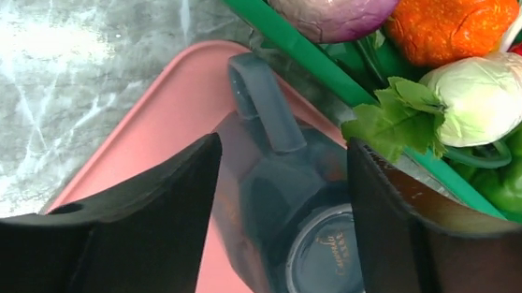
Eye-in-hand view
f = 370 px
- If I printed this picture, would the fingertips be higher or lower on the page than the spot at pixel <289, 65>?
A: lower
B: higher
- A
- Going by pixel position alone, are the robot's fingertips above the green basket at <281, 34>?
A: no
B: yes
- A
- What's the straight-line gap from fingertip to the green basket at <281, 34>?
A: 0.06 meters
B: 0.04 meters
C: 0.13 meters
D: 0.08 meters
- A
